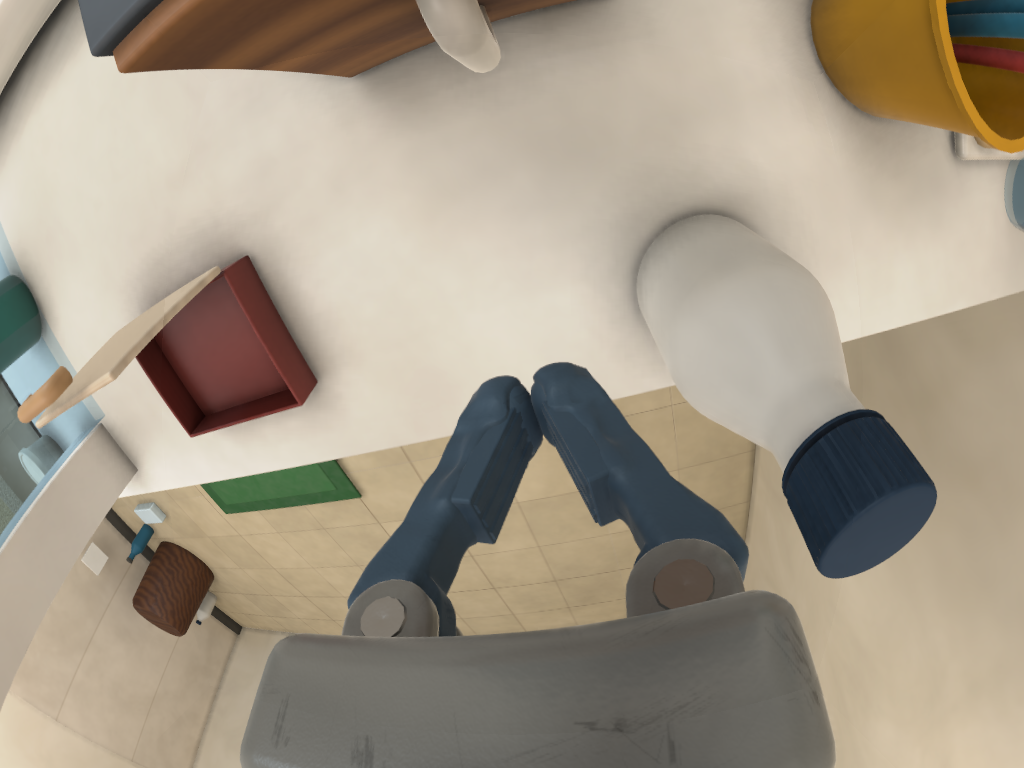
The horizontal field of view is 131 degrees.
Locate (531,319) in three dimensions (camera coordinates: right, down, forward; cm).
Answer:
(1.1, -3.7, 25.7)

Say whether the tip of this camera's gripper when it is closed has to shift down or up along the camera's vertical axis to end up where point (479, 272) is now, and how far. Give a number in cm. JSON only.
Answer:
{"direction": "up", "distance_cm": 6.6}

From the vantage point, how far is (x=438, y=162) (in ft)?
0.680

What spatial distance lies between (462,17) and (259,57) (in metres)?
0.067

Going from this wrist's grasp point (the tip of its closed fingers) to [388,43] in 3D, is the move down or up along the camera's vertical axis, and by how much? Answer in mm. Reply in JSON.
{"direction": "up", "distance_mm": 145}

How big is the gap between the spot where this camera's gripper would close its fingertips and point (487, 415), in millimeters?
21

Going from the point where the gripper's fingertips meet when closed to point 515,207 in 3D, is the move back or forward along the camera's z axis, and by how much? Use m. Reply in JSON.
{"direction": "forward", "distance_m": 0.097}

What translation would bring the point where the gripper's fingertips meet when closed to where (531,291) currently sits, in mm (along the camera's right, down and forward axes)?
(4, -56, 124)

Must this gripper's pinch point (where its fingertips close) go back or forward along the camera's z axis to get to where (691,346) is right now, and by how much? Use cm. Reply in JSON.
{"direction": "forward", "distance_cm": 4.1}

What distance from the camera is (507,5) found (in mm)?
138

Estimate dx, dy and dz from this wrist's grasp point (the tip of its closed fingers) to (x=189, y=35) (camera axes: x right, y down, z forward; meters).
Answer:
(-0.078, -0.081, -0.065)

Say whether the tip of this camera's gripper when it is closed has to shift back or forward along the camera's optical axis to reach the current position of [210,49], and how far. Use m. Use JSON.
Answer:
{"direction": "back", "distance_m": 0.052}

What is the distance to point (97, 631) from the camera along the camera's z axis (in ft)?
5.188

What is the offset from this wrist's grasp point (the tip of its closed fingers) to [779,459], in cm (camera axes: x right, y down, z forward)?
(8.0, 2.0, 0.4)

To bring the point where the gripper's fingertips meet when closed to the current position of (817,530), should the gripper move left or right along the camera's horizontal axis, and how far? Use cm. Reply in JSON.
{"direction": "right", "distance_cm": 7.5}

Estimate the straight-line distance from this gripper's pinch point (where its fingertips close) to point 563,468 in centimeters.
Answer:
142.2

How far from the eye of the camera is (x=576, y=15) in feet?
0.528

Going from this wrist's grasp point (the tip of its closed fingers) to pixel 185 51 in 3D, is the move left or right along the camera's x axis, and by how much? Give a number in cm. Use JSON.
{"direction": "left", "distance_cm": 8.4}

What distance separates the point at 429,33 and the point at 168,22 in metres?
0.131

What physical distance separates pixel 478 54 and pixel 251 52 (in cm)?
6.7
